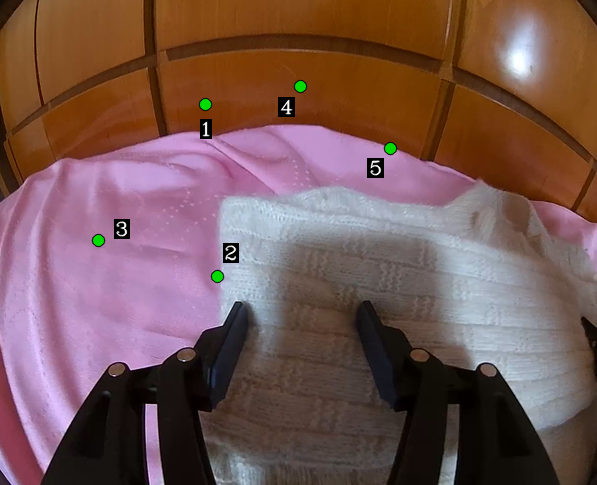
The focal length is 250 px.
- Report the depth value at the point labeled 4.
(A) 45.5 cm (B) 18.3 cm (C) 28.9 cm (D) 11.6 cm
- (C)
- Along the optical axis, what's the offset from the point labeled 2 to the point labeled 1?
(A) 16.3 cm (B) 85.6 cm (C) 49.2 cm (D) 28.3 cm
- (A)
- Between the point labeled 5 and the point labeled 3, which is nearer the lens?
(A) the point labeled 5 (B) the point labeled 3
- (B)
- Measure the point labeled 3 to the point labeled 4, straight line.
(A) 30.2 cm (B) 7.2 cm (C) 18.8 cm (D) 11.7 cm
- (A)
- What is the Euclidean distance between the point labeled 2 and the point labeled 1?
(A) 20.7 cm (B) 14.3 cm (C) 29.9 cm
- (C)
